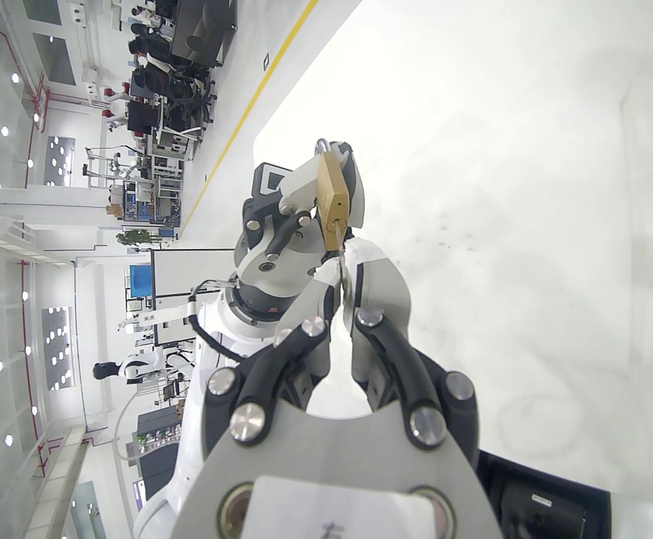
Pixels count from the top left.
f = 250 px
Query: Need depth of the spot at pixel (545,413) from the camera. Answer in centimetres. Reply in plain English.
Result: The camera sees the spot at pixel (545,413) at a depth of 20.2cm.
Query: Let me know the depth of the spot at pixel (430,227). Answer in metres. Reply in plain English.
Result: In this image, the depth of the spot at pixel (430,227) is roughly 0.277m.
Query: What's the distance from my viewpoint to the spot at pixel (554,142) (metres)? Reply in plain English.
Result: Along the camera's viewing axis, the spot at pixel (554,142) is 0.189m out.
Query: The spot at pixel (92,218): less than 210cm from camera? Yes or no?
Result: no
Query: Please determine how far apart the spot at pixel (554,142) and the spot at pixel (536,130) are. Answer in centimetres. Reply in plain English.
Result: The vector from the spot at pixel (554,142) to the spot at pixel (536,130) has a length of 1.8cm.
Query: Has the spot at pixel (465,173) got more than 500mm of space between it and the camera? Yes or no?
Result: no
